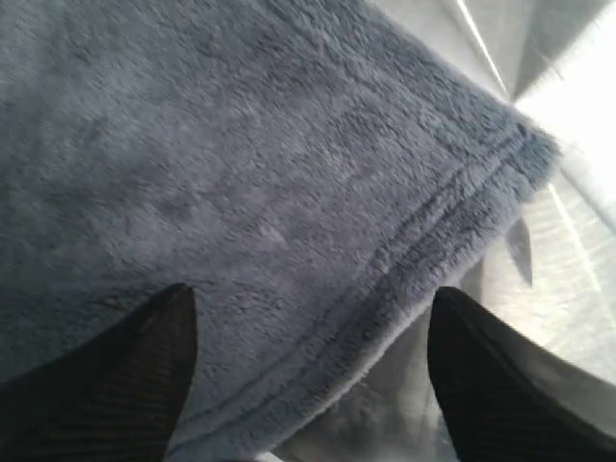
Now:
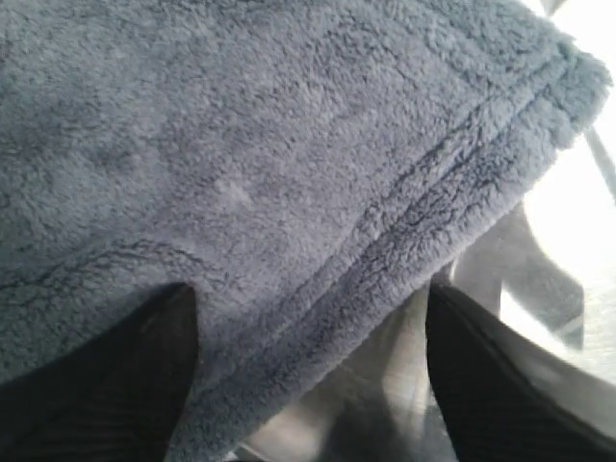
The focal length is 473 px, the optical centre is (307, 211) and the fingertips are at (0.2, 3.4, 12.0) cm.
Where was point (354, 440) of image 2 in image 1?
[369, 448]
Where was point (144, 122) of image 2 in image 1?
[202, 180]
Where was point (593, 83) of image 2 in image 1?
[544, 153]
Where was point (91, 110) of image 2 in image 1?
[162, 170]
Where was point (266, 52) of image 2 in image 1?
[298, 127]
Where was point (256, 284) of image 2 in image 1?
[292, 309]
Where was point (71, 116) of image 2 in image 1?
[146, 175]
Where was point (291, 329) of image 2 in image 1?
[326, 351]
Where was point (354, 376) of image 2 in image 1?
[369, 391]
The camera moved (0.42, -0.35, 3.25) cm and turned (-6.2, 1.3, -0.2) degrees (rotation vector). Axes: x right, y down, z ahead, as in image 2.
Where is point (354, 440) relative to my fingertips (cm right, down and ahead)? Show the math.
In image 1: (369, 448)
Lens distortion: small
Without the rotation = (369, 448) rotated by (6.2, -1.3, 0.2) degrees = (355, 387)
Parallax in y = 387 - 440 = -53 px
Pixels from centre = 387 - 211 = 176 px
Depth = (focal length · move down - pixels from centre · move ahead) / parallax = (473 · (-0.35) - 176 · 3.25) / (-53) = (-165.55 - 572) / (-53) = -737.55 / (-53) = 13.9 cm
Right of the camera = (x - centre x) · depth / focal length = (354 - 307) · 13.9 / 473 = 1.4 cm
Down from the camera = (y - centre y) · depth / focal length = (440 - 211) · 13.9 / 473 = 6.7 cm
From the fingertips = (right, down, depth) - fingertips = (1.4, 6.7, 13.9) - (0.2, 3.4, 12.0) = (1.2, 3.3, 1.9) cm
Between the fingers? no
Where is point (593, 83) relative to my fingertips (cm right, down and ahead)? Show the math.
In image 1: (544, 153)
Lens distortion: small
Without the rotation = (544, 153) rotated by (6.2, -1.3, 0.2) degrees = (535, 102)
Parallax in x = 535 - 593 = -58 px
Pixels from centre = 535 - 307 = 228 px
Depth = (focal length · move right - pixels from centre · move ahead) / parallax = (473 · 0.42 - 228 · 3.25) / (-58) = (198.66 - 741) / (-58) = -542.34 / (-58) = 9.4 cm
Right of the camera = (x - centre x) · depth / focal length = (593 - 307) · 9.4 / 473 = 5.7 cm
Down from the camera = (y - centre y) · depth / focal length = (83 - 211) · 9.4 / 473 = -2.5 cm
From the fingertips = (right, down, depth) - fingertips = (5.7, -2.5, 9.4) - (0.2, 3.4, 12.0) = (5.5, -5.9, -2.6) cm
Between the fingers? no
